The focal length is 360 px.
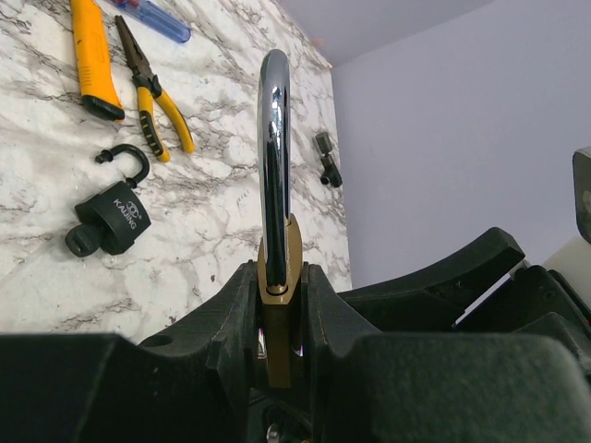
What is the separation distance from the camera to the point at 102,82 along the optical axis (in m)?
0.341

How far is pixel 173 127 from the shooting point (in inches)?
17.31

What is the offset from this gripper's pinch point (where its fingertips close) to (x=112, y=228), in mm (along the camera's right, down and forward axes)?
(-159, -17, 170)

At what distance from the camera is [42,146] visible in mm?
308

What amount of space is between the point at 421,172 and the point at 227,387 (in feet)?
2.657

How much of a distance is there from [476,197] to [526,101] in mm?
217

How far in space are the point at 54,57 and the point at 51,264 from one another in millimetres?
190

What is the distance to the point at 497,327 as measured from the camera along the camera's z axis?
159 millimetres

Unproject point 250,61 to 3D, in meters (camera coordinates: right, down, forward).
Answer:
(-0.082, -0.283, 0.618)

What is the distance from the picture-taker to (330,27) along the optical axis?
0.836m

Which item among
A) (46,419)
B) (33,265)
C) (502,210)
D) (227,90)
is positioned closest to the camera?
(46,419)

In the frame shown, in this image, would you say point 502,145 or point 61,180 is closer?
point 61,180

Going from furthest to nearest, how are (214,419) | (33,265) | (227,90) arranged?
(227,90)
(33,265)
(214,419)

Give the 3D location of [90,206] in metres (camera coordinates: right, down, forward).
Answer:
(-0.180, -0.017, 0.309)

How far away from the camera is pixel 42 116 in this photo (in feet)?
1.024

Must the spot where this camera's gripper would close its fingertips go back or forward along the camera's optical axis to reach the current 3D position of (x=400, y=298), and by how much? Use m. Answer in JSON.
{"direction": "forward", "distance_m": 0.023}

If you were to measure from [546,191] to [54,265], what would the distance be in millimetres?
793

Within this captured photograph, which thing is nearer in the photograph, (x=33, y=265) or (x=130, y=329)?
(x=33, y=265)

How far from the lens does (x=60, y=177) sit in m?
0.316

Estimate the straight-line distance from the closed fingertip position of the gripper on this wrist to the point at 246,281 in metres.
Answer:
0.032

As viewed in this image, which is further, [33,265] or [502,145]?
[502,145]

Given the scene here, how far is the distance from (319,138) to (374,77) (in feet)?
0.917

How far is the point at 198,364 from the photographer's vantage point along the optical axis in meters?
0.060

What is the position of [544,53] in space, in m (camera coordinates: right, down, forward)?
(0.499, -0.352, 0.727)

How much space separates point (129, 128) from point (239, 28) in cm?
32.6

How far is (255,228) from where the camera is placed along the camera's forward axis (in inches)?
21.69

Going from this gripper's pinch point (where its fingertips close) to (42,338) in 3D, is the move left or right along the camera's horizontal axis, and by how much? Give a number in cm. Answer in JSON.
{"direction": "left", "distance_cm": 1.8}
